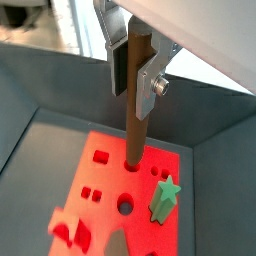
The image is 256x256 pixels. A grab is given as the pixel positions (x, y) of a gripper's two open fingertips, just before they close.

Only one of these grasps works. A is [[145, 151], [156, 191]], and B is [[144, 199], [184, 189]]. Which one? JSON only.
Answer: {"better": "B", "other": "finger_hits_object"}

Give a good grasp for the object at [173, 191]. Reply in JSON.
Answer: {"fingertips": [[150, 183], [179, 212]]}

